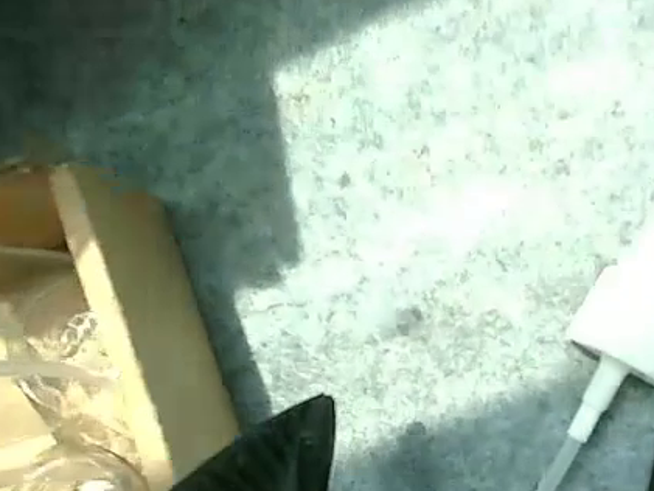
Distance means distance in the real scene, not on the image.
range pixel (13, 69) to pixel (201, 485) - 14 cm
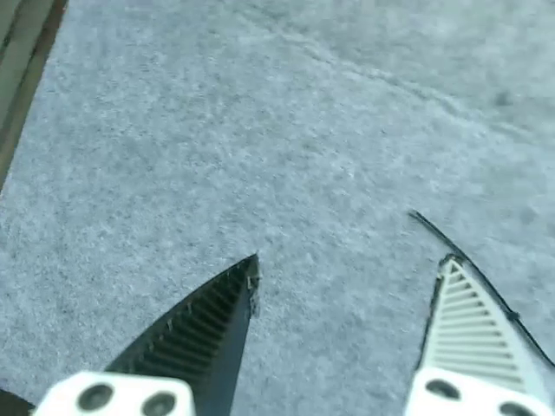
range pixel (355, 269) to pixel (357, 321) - 3 cm
